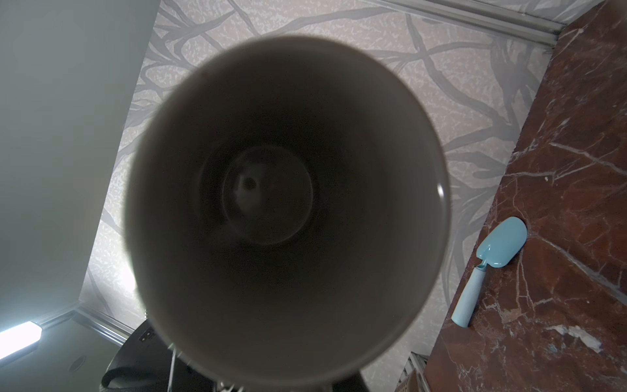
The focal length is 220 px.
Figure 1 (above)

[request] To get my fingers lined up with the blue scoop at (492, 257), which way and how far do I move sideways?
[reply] For the blue scoop at (492, 257): 12.6 inches to the right.
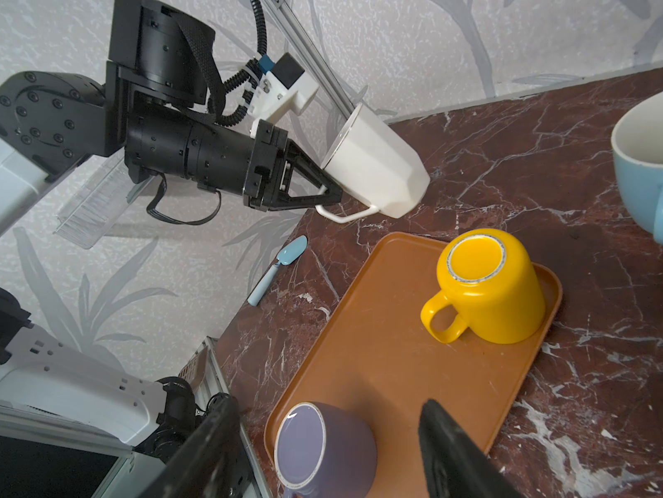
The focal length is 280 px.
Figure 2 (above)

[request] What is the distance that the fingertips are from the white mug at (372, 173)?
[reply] I'd put it at 9.4 inches.
